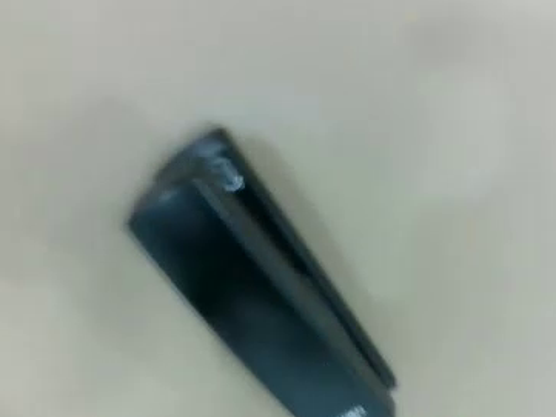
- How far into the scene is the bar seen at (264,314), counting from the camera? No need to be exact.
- The camera is 0.16 meters from the bar seen at (264,314).
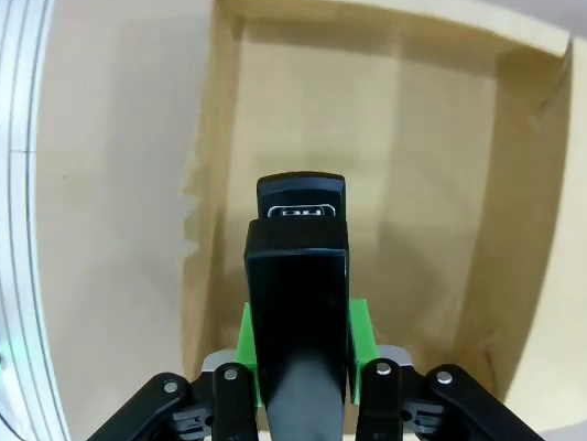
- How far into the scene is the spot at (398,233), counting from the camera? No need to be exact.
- The camera is 0.26 meters from the spot at (398,233).
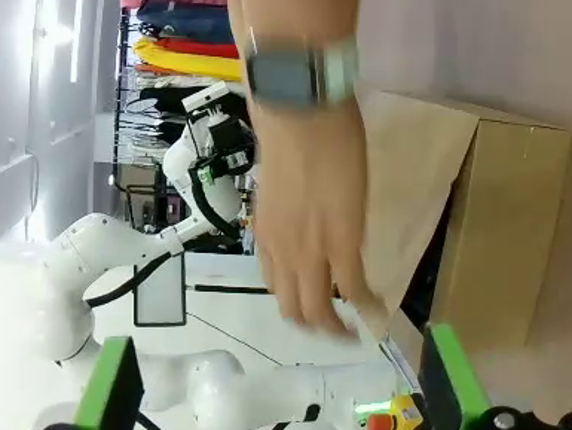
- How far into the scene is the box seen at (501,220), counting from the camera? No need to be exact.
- The camera is 0.38 meters from the box seen at (501,220).
